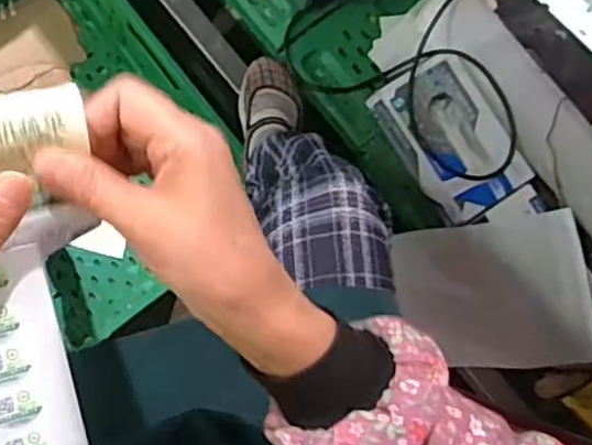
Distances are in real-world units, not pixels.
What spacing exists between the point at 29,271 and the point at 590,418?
926 millimetres

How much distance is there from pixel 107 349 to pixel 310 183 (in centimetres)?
23.6

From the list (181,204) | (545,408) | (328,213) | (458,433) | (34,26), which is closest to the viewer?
(181,204)

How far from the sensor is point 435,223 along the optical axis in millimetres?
1057

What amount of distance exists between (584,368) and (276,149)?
1.821ft

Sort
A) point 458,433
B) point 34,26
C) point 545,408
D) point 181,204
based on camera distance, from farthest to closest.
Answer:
point 34,26 > point 545,408 > point 458,433 > point 181,204

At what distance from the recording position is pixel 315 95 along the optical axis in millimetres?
1072

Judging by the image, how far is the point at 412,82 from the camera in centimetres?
103.3

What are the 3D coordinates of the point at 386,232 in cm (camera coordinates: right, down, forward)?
(7.4, 1.0, 62.4)

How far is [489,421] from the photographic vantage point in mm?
391

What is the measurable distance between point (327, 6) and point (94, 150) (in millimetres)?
841

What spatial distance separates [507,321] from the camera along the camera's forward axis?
1.046 m

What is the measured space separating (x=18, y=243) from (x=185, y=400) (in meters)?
0.319

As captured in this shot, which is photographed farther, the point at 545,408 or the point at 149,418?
the point at 545,408

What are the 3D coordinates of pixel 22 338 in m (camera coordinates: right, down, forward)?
(-0.125, 0.053, 0.303)

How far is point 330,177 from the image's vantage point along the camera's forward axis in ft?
1.991

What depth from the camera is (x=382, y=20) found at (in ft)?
3.656

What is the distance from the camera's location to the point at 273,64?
105.2 cm

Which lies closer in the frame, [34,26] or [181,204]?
[181,204]

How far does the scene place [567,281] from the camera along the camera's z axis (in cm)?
101.7

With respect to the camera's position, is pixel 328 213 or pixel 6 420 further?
pixel 328 213

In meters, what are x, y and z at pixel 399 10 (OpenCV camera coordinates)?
(0.149, -0.319, 1.115)

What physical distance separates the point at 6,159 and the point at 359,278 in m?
0.343
